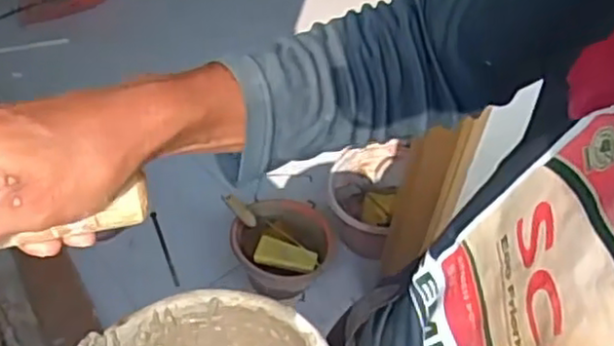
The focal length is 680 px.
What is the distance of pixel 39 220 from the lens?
1.050 ft

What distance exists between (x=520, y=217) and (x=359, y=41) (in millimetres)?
162

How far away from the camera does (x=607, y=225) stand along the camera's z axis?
261 millimetres

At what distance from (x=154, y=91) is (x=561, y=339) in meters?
0.22

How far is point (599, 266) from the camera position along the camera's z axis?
25.9cm

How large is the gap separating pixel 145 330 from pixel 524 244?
0.43 metres

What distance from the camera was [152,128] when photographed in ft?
1.13

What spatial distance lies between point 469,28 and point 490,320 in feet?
0.52

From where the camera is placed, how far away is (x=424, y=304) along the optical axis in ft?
1.49

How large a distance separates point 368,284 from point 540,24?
4.538ft

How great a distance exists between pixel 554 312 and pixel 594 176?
56mm

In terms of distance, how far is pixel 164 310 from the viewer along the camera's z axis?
2.110 feet

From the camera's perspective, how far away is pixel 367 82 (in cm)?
42.0

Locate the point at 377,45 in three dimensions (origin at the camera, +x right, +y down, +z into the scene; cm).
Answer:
(4.0, -7.7, 43.0)

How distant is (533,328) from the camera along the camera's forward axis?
304mm

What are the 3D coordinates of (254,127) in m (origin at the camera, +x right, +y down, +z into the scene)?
(-0.033, -0.026, 0.400)

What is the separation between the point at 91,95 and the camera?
1.138 ft

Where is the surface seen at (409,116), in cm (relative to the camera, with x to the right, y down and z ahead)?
(6.3, -3.5, 45.2)
